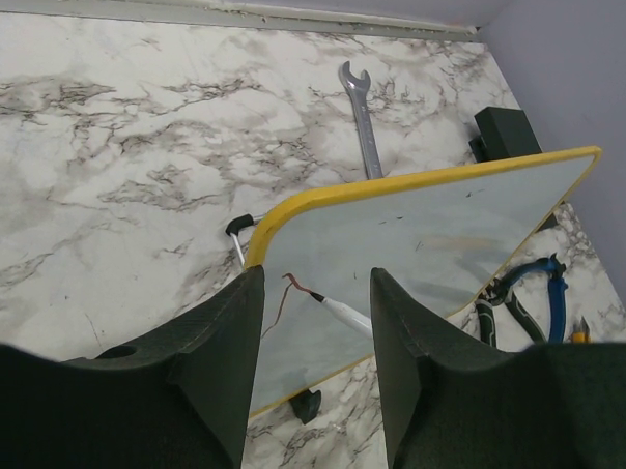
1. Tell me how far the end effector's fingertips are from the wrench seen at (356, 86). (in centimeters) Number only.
39.8
